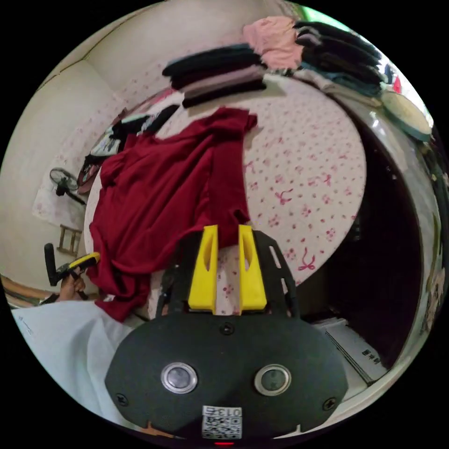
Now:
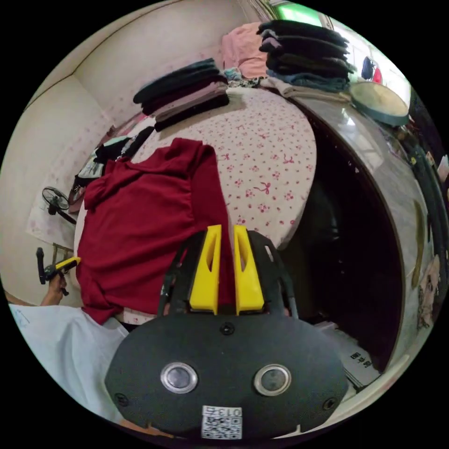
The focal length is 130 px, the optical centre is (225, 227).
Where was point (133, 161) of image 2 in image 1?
[158, 136]
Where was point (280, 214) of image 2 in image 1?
[340, 208]
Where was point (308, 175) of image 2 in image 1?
[359, 174]
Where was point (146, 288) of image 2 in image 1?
hidden
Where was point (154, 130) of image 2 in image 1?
[181, 107]
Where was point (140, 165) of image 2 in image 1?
[170, 140]
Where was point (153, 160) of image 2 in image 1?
[188, 134]
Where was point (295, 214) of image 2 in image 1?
[351, 210]
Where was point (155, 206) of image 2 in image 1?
[198, 185]
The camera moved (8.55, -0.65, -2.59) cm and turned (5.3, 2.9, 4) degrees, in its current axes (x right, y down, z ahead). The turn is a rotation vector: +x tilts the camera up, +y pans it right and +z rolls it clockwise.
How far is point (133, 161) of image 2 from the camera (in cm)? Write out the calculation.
Match in image 1: (158, 136)
Lens distortion: too large to triangulate
Estimated depth ≈ 41.5 cm
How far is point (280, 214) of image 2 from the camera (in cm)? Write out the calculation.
Match in image 1: (340, 208)
Lens distortion: too large to triangulate
Estimated depth ≈ 19.7 cm
